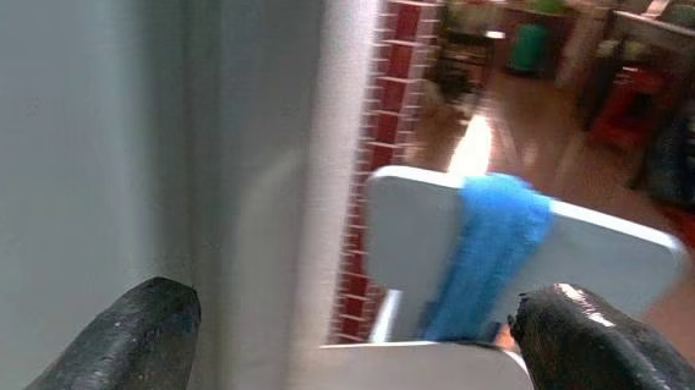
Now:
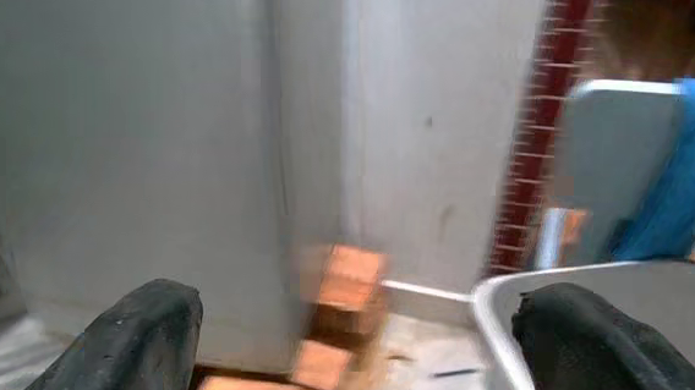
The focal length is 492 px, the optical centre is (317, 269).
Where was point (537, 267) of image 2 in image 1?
[372, 339]
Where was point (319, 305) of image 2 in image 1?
hidden
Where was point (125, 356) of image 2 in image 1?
on the gripper
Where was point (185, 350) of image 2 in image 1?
on the gripper
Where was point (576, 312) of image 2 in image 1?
on the gripper
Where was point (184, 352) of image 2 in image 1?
on the gripper
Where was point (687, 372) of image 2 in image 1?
on the gripper
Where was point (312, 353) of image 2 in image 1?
out of view
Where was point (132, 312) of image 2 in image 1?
on the gripper
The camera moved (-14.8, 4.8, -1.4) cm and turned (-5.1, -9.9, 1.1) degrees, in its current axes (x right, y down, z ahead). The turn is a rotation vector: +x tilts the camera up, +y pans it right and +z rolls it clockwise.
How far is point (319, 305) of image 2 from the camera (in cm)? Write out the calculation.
In image 1: hidden, so can't triangulate
Depth: about 90.6 cm
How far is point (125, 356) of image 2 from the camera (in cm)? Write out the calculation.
In image 1: it moves with the camera, so can't triangulate
Depth: about 6.8 cm
